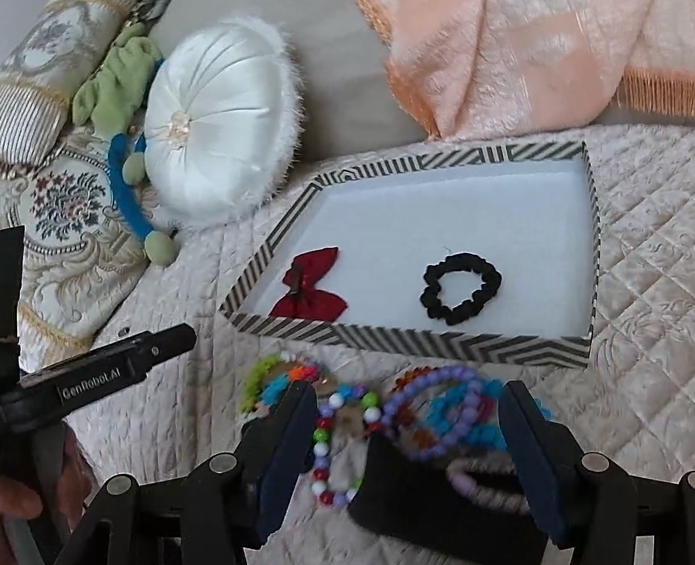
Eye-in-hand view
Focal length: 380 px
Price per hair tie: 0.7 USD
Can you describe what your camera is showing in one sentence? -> A shallow box with a striped rim holds a dark red bow and a black scrunchie on a quilted cover, with colorful beaded accessories and a black item in front of it, cushions and a peach fabric behind, and black gripper parts in view.
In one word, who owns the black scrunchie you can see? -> Unknown
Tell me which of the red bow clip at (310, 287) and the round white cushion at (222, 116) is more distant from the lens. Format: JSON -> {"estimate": "round white cushion"}
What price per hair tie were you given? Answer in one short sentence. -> The price per hair tie is 0.7 USD.
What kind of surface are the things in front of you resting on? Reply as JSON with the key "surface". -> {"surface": "light quilted bed or sofa cover"}
